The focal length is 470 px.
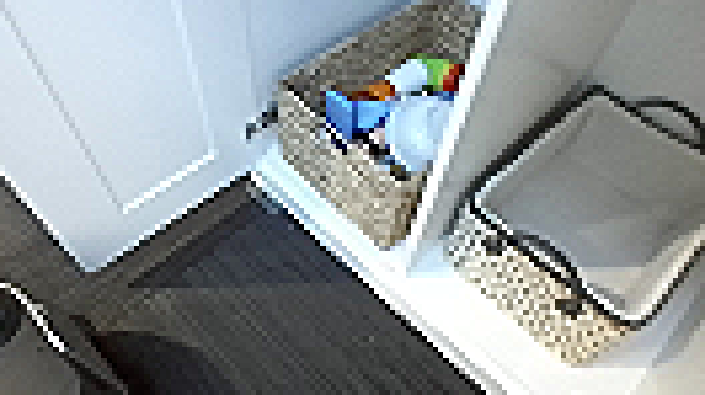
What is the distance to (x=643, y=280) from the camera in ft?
2.721

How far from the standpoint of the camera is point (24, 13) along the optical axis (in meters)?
0.503

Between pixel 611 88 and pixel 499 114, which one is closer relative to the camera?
pixel 499 114

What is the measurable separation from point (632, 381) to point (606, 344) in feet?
0.488

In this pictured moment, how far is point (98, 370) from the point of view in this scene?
0.634 metres

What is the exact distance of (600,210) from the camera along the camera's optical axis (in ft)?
3.131

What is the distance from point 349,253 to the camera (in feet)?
2.993

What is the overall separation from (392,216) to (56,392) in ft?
1.712

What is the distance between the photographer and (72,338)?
25.56 inches

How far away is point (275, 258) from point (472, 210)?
0.429 meters

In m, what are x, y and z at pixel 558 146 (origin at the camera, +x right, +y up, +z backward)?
(0.400, 0.099, -0.919)

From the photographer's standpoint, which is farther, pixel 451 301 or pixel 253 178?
pixel 253 178

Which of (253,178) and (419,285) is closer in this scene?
(419,285)

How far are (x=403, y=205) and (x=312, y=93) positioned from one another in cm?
29.5

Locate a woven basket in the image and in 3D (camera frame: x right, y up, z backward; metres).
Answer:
(349, 146), at (-0.004, 0.083, -0.764)

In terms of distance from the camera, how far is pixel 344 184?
838 millimetres

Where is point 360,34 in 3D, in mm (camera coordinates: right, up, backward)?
(15, 307, -880)

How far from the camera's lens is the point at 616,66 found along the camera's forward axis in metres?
0.851
